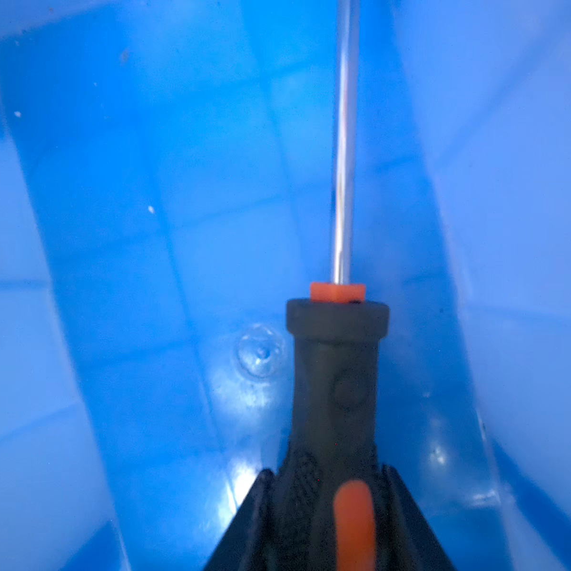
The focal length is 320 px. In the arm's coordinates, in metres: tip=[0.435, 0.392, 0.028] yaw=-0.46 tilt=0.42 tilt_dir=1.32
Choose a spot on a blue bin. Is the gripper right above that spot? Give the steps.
Blue bin: pixel (105, 143)
Spot straight below the gripper: (324, 480)
Gap right in the picture: about -0.072 m
Gap up in the picture: about 0.096 m
Picture right, in the arm's axes = (cos(yaw), sin(yaw)) = (cos(-0.46), sin(-0.46)) = (0.896, -0.444)
Picture up, in the arm's axes = (-sin(yaw), cos(yaw)) = (0.444, 0.896)
Move = gap right * picture right + gap up * picture up = -0.072 * (0.896, -0.444) + 0.096 * (0.444, 0.896) = (-0.022, 0.118) m
Target = tip + move = (0.435, 0.392) + (-0.022, 0.118) = (0.413, 0.510) m
Length of the move = sqrt((-0.022)^2 + 0.118^2) = 0.120 m
Lined up (within 0.02 m)? 0.120 >= 0.02, so no
